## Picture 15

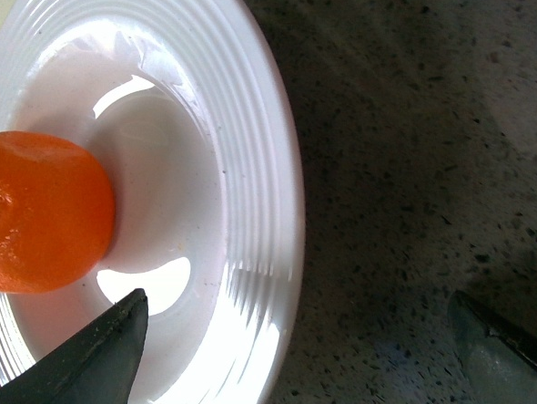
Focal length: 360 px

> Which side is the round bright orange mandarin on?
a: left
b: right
a
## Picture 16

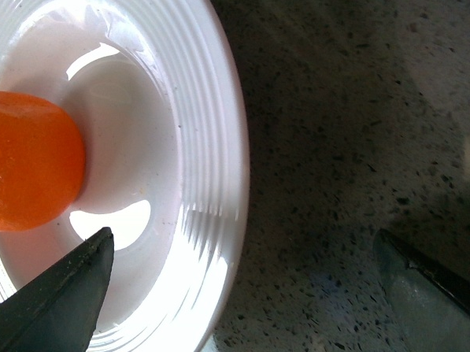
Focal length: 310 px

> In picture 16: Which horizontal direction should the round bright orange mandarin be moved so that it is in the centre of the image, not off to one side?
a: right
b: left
a
